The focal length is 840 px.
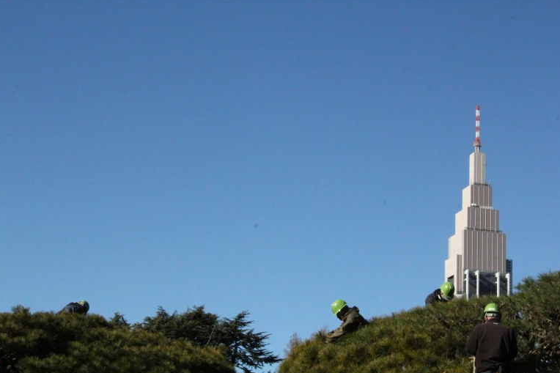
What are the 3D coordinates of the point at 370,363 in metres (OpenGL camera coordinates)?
(1.65, -3.21, -15.25)

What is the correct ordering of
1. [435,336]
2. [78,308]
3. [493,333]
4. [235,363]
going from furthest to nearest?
[235,363] → [78,308] → [435,336] → [493,333]

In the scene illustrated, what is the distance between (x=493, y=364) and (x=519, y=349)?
2.48 metres

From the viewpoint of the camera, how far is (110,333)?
18173 mm

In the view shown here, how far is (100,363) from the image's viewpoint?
1683 cm

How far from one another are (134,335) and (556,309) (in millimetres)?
9092

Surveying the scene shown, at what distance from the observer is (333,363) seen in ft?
51.9

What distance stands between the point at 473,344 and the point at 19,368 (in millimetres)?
8630

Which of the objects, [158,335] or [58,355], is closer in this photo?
[58,355]

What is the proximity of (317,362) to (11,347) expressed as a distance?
5926mm

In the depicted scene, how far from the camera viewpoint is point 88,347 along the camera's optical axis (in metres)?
17.2

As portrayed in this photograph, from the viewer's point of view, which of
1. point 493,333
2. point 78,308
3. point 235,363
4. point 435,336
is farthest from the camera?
point 235,363

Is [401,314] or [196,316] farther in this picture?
[196,316]

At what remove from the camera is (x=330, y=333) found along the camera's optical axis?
55.4 ft

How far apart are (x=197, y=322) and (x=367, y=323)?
21.4m

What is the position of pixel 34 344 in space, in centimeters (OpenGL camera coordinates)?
(-486, -313, -1658)

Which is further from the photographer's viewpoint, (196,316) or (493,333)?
(196,316)

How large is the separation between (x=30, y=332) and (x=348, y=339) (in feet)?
20.7

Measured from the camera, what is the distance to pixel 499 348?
12199 mm

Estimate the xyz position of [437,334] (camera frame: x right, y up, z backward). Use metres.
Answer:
(2.90, -2.73, -15.47)

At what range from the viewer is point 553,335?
14.4 metres

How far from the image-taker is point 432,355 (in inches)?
583

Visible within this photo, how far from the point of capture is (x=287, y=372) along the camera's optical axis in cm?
1662
